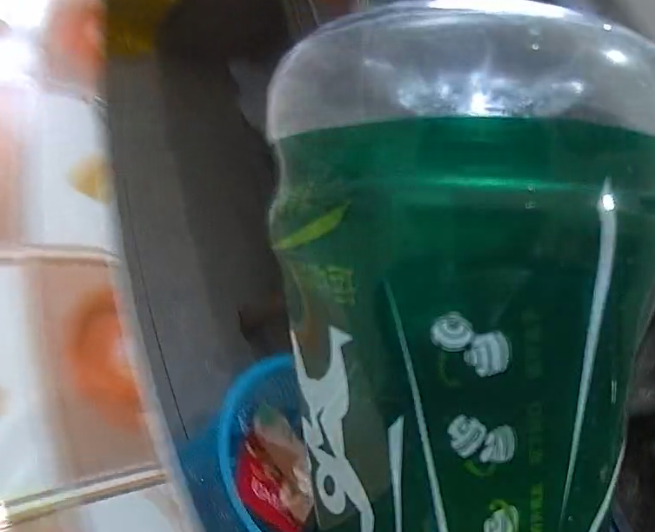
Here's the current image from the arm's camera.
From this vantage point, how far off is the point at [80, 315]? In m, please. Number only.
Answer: 0.204
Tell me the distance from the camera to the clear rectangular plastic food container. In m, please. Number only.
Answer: No clear rectangular plastic food container in this image.
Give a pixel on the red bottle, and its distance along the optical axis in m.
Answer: Can't see any red bottle.
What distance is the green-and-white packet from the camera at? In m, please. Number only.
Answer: Green-and-white packet not visible.
